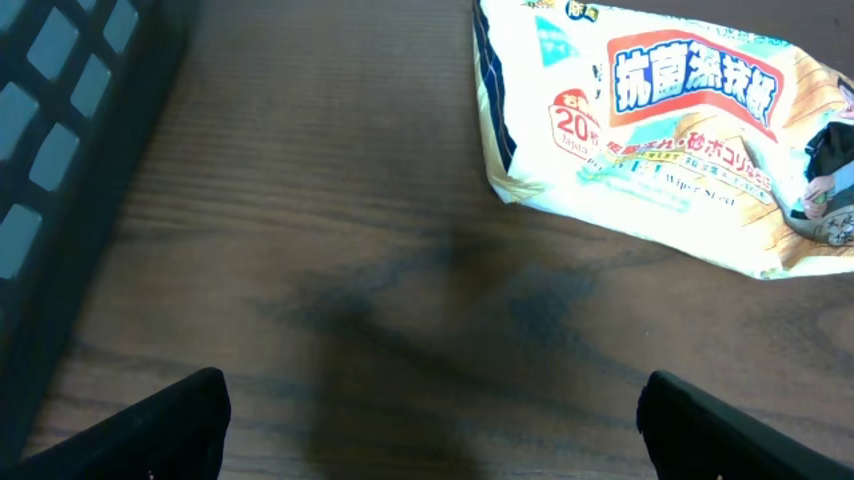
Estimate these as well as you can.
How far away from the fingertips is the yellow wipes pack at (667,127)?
roughly 15.2 cm
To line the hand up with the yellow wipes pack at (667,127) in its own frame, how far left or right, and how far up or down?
right 9.9 cm and up 3.6 cm
